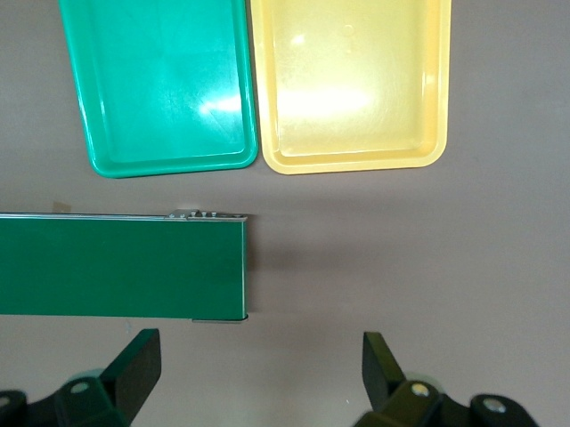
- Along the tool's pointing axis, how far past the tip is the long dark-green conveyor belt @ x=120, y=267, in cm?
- 32.9 centimeters.
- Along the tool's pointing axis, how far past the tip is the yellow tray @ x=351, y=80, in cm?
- 36.4 centimeters.
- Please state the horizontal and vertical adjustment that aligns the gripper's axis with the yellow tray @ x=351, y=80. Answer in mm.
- 108 millimeters right; 216 millimeters up.
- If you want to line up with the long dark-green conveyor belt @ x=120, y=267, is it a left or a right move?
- Left.
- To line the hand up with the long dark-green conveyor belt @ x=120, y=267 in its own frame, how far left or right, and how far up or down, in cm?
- 22.6 centimeters left; 5.4 centimeters down.
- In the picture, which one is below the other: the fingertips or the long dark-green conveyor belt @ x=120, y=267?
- The fingertips.
